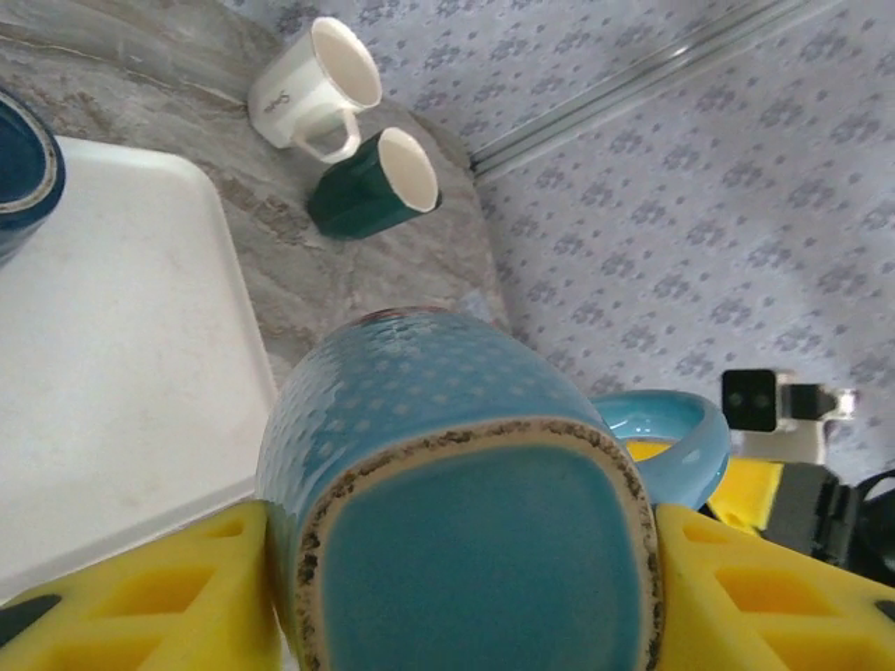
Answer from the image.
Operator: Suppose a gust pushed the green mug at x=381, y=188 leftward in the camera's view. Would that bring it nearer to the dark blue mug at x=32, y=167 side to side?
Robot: yes
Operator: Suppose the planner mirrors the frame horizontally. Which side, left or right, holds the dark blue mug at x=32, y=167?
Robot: right
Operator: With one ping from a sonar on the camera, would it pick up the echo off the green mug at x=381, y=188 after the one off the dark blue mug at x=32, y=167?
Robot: yes
